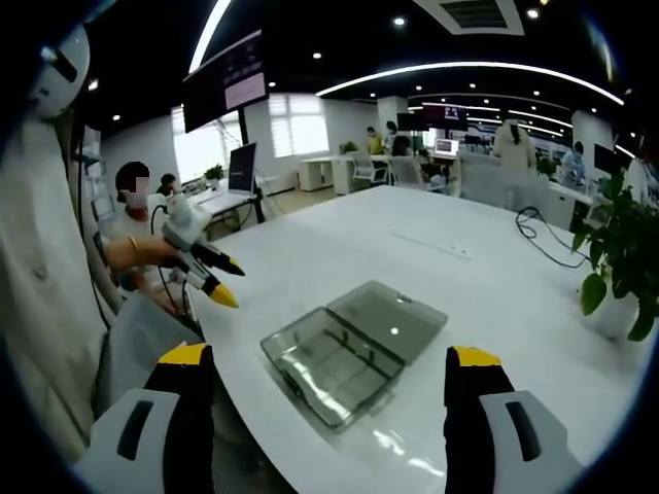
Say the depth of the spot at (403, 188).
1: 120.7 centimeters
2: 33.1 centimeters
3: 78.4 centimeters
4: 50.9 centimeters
1
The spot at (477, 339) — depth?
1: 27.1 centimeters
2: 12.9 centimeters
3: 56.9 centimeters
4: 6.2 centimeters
1
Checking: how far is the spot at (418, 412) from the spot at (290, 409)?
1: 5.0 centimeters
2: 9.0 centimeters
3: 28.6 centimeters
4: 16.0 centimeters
4
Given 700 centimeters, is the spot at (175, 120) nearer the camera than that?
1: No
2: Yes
2
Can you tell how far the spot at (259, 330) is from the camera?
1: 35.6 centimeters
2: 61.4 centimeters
1
